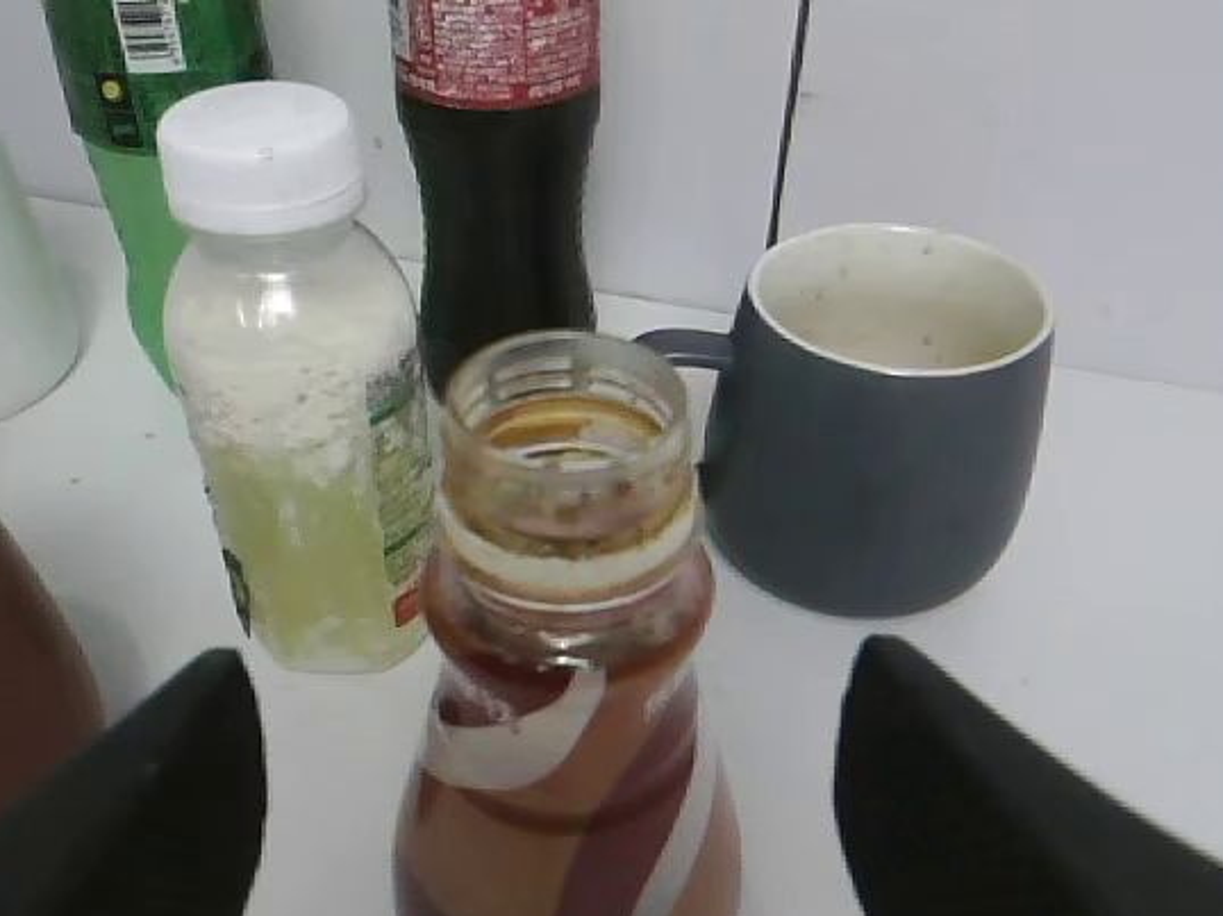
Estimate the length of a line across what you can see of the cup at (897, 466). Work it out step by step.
Physical size ≈ 10.5 cm
Edges: (813, 231), (946, 602)
Apparent size = √((946 − 813)² + (602 − 231)²) = 394 px
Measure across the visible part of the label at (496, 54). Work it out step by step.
Physical size ≈ 5.6 cm
Edges: (396, 54), (598, 54)
Apparent size = 598 − 396 = 202 px
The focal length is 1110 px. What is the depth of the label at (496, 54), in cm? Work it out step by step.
Depth = focal length × physical size / apparent size = 1110 × 5.6 / 202 = 30.8 cm
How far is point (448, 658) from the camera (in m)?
0.135
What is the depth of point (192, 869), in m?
0.100
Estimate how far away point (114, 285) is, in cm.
44.8
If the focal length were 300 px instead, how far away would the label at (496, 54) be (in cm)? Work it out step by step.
Depth = focal length × physical size / apparent size = 300 × 5.6 / 202 = 8.3 cm
